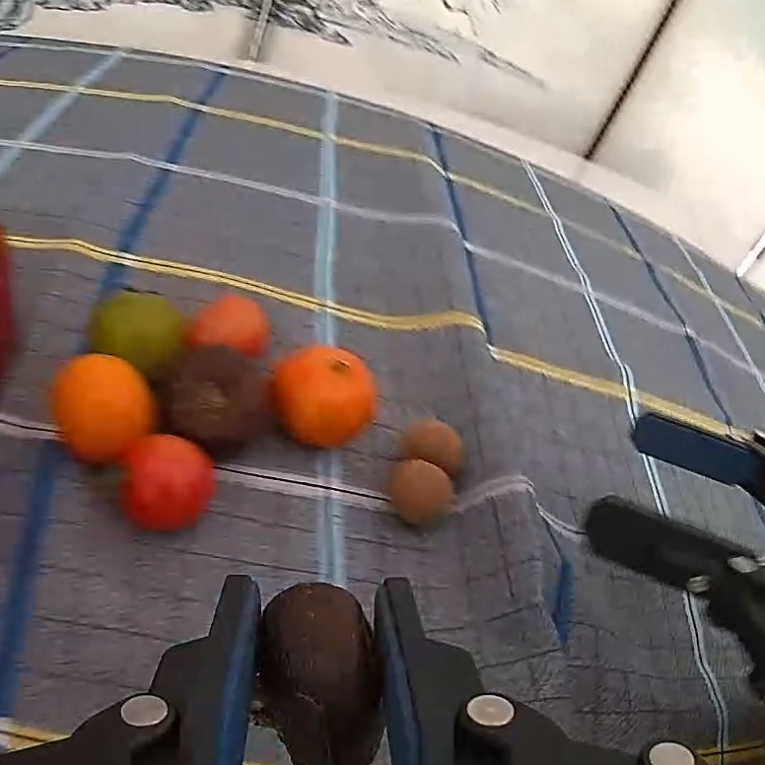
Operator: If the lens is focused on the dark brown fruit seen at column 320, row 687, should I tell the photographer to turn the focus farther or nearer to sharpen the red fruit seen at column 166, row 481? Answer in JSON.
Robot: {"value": "farther"}
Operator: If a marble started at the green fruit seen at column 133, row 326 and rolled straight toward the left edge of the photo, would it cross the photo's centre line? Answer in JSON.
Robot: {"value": "no"}
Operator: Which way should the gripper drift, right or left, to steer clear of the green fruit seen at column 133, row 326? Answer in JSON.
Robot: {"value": "right"}
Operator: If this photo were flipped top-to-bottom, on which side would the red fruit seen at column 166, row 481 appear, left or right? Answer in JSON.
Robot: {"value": "left"}
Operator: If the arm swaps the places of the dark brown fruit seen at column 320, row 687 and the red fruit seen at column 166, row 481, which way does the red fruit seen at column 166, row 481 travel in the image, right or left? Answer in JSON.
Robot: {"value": "right"}
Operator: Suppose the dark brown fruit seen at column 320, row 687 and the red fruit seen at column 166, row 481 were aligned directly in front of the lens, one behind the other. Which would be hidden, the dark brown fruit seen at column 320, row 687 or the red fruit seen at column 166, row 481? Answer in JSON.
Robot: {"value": "the red fruit"}
